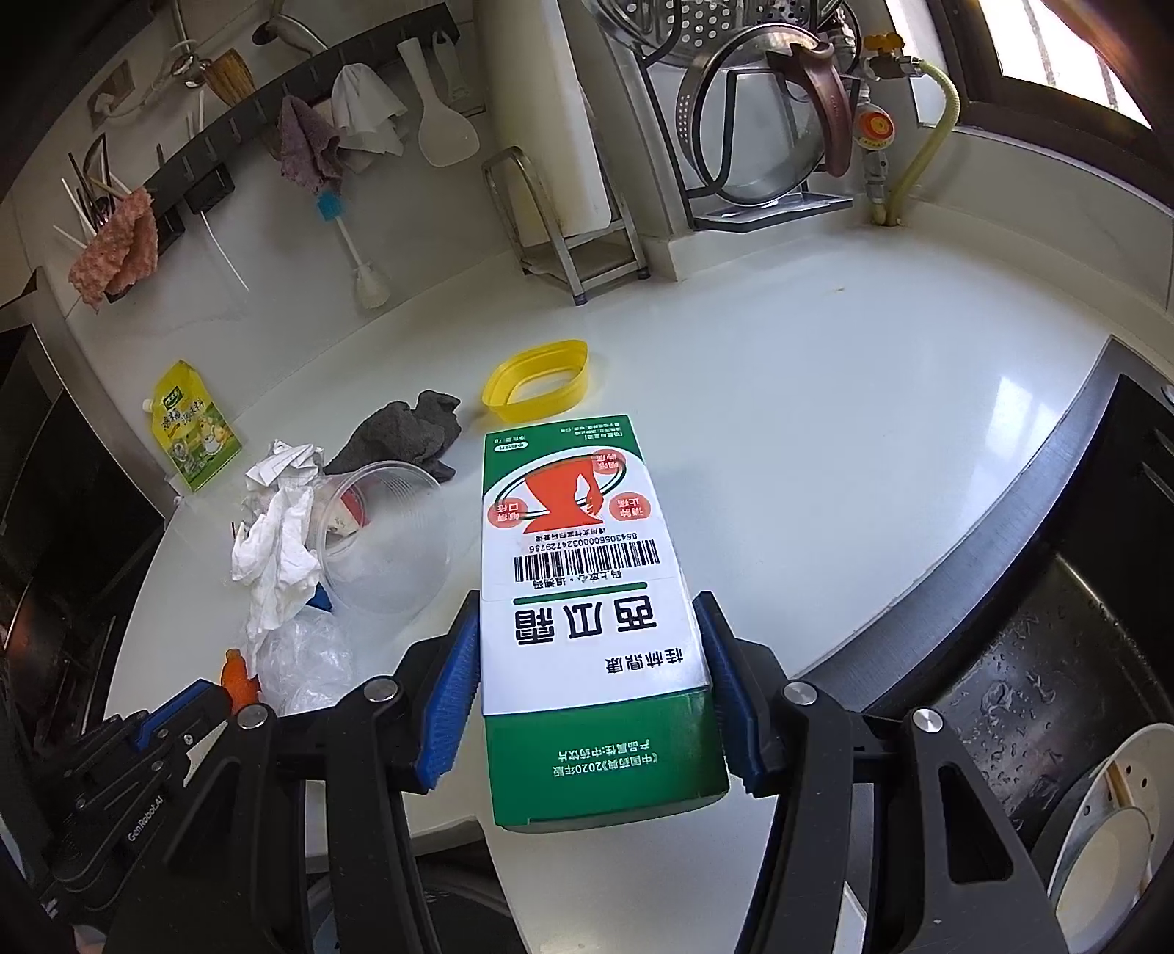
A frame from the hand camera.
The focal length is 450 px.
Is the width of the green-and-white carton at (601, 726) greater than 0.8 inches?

yes

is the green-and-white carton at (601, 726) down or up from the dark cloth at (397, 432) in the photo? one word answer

down

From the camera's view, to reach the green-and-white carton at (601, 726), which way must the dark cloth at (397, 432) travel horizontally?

right

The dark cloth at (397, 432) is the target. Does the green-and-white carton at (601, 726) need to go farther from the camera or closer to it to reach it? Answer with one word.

farther

